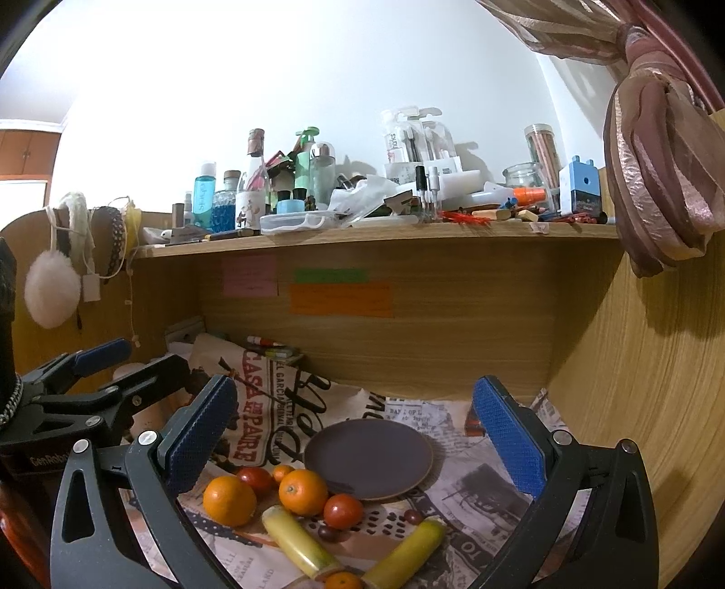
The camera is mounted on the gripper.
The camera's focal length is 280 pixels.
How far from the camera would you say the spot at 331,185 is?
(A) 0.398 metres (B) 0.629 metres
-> A
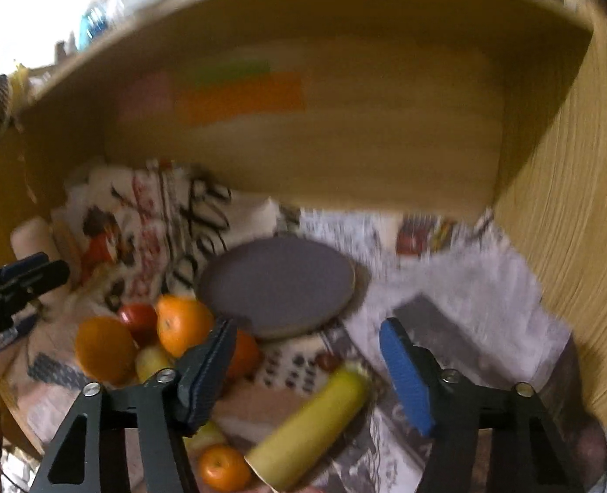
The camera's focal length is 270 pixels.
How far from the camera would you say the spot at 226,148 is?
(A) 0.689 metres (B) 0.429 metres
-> B
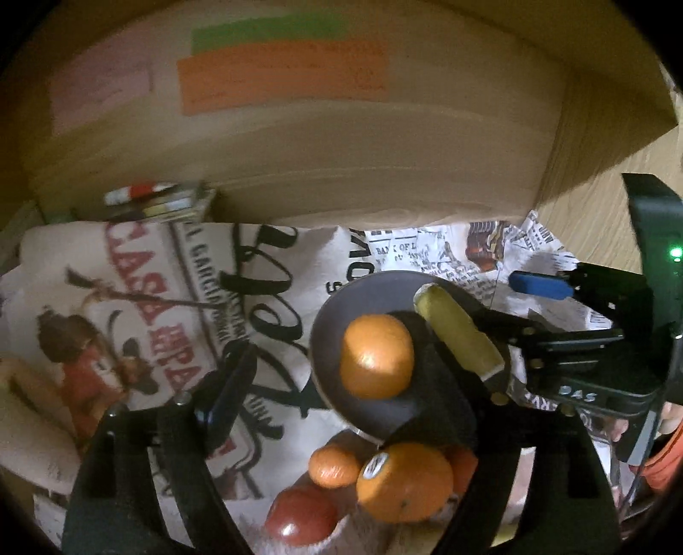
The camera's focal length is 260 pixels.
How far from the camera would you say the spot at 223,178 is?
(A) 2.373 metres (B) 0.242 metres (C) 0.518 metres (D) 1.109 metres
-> B
